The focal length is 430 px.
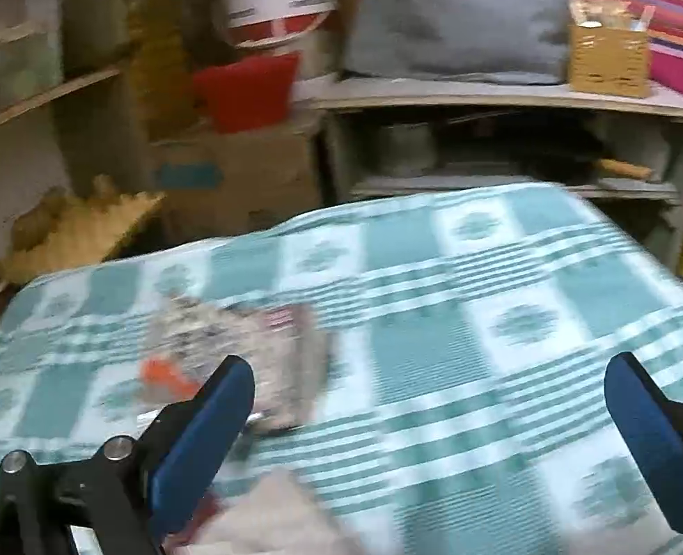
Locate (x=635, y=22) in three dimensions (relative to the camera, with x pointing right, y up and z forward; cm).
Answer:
(54.0, 48.6, 56.8)

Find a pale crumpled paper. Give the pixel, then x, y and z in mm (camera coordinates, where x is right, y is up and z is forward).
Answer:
[281, 549], at (-35, -131, 178)

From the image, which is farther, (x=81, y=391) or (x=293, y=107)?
(x=293, y=107)

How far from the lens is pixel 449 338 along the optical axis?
0.307 meters

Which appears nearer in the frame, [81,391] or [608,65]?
[81,391]

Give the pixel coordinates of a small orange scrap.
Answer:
(163, 374)

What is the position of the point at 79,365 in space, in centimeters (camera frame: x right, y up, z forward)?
(-24.5, -8.4, 33.7)

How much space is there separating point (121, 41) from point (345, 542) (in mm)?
816

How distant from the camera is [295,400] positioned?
0.865 feet

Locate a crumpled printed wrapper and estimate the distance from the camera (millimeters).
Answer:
(260, 354), 273 millimeters

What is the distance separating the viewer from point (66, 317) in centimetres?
39.9

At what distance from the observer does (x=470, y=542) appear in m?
0.180

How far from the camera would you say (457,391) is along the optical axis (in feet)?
0.869

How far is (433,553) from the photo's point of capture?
180 millimetres

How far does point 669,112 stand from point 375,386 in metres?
0.727

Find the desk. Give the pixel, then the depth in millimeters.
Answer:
[497,284], 346 millimeters

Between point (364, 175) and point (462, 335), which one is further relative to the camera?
point (364, 175)

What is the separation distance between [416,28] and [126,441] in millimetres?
892

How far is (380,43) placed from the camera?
851mm

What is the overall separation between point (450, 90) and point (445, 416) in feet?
2.070

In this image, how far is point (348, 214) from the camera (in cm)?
45.1
